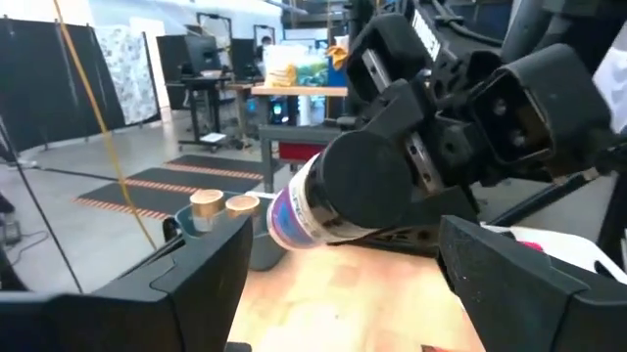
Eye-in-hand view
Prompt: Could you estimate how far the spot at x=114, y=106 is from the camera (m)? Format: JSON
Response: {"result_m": 4.68}

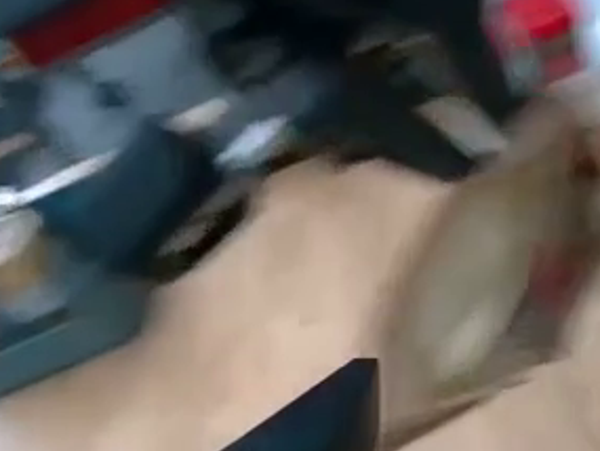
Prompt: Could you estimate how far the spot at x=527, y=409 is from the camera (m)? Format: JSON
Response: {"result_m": 0.37}

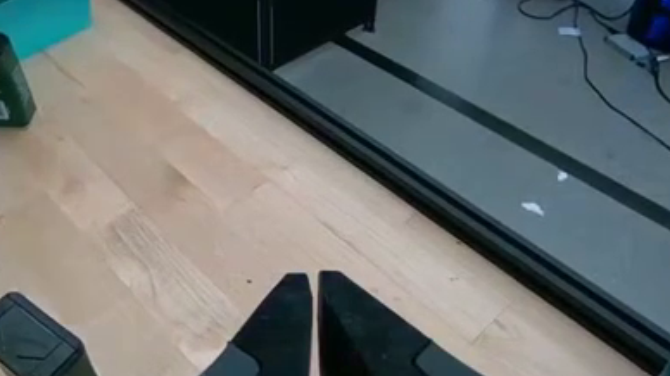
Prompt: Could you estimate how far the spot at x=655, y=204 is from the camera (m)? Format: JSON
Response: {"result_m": 1.62}

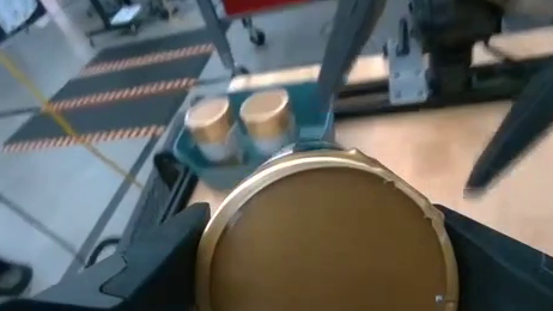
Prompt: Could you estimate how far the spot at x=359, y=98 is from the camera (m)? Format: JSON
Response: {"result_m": 0.58}

